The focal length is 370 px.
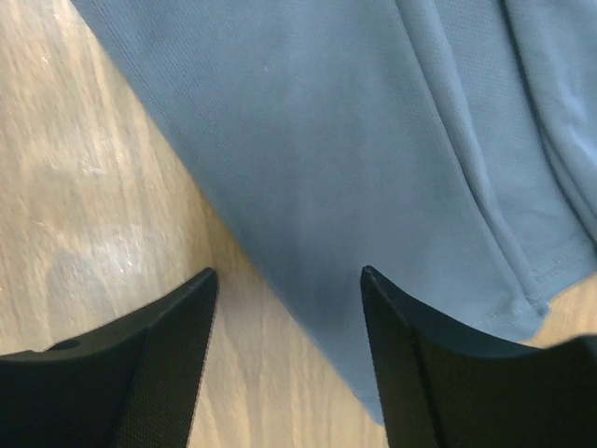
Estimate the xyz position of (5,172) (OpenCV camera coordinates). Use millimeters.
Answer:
(-104, -19, 127)

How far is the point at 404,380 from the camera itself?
3.51 inches

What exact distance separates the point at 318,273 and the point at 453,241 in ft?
0.21

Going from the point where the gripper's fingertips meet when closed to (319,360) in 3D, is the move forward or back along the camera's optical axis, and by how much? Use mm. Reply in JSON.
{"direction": "forward", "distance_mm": 28}

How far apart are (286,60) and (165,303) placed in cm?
9.1

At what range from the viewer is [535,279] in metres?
0.18

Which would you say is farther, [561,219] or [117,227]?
[561,219]

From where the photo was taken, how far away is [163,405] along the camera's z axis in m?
0.09

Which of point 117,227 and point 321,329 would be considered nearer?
point 117,227

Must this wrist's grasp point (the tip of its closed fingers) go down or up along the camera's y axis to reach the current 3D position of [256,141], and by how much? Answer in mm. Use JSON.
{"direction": "up", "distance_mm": 51}

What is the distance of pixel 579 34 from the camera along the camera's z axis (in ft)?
0.46

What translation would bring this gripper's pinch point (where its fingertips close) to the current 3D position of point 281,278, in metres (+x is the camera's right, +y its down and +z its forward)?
(-0.002, 0.003, 0.009)

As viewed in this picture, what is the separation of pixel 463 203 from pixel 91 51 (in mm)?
154

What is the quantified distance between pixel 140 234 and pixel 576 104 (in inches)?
7.38

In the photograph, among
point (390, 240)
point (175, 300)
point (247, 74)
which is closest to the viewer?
point (175, 300)

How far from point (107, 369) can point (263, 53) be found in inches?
4.23

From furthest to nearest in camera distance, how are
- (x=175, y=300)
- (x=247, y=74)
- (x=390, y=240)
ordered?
(x=390, y=240) → (x=247, y=74) → (x=175, y=300)

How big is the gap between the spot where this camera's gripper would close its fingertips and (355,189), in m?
0.04

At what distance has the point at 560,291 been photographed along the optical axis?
0.19 meters

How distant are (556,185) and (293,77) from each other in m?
0.13

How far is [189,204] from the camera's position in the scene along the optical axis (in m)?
0.14

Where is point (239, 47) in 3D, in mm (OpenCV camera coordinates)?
(-21, -61, 125)

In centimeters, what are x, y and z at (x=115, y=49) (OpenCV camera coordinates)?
(-6.1, -5.8, 11.9)

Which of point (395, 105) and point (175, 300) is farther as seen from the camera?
point (395, 105)

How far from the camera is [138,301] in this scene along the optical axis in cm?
15.1

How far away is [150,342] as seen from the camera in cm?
8.6

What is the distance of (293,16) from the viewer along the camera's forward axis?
12.5 cm
